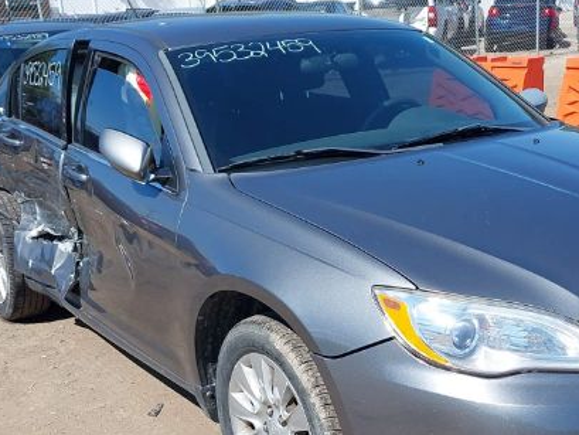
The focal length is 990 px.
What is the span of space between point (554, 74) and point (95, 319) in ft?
53.0

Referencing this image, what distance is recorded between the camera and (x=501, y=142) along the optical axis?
4011 mm

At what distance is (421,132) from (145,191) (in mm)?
1148

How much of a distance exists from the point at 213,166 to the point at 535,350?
5.07 feet

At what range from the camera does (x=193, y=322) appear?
370 centimetres

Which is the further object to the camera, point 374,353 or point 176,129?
point 176,129

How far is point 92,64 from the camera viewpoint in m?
4.74

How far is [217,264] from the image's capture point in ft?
11.4

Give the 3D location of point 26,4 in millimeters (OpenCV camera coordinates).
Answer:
(-6397, -5167, 25108)

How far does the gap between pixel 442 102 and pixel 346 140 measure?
0.64m

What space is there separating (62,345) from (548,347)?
3543 millimetres

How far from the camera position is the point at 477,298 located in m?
2.80

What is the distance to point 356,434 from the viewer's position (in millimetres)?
2928

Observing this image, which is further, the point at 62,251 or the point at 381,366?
the point at 62,251

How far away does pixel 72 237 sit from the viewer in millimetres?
4792

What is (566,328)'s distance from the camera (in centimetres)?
271

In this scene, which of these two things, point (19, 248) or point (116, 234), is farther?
point (19, 248)

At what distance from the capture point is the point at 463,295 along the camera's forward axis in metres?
2.81

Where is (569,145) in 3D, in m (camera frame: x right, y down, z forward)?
(1.15, -0.30, 4.01)

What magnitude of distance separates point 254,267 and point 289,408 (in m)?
0.49

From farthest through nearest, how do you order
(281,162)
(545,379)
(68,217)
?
(68,217) → (281,162) → (545,379)

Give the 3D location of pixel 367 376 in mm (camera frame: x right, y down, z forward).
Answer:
(228, 465, 2864)

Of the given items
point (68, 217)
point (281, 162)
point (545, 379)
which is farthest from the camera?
point (68, 217)
